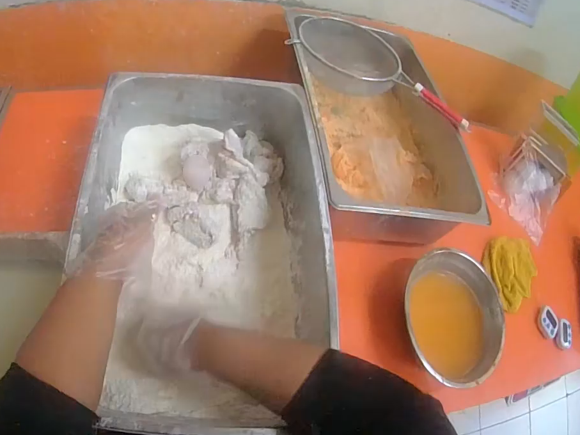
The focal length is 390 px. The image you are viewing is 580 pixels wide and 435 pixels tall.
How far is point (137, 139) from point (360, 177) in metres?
0.419

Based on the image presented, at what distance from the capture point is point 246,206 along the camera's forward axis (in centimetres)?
62.3

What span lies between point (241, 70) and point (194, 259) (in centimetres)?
59.7

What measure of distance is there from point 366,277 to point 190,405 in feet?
1.261

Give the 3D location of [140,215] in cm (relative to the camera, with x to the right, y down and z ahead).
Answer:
(-16.6, -0.3, 41.7)

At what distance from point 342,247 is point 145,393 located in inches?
17.63

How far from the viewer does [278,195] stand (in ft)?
2.225

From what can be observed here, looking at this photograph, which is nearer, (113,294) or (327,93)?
(113,294)

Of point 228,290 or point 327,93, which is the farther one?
point 327,93

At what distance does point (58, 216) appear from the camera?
570mm

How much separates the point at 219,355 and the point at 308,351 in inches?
3.53

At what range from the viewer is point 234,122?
68.0 cm

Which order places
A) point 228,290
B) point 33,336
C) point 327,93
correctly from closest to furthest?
point 33,336, point 228,290, point 327,93

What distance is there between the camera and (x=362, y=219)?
65.0 cm

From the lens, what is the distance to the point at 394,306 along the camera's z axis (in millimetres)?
655

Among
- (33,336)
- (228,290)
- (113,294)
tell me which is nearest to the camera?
(33,336)

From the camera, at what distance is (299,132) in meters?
0.617

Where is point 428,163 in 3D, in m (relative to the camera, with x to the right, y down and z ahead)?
(0.308, -0.114, 0.814)

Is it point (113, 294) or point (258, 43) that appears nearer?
point (113, 294)

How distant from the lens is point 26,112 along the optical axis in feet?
2.143

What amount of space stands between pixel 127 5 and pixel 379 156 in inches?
24.91

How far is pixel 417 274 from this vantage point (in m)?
0.621

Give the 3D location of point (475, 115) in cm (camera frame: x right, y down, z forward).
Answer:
(56.6, -28.4, 103.4)
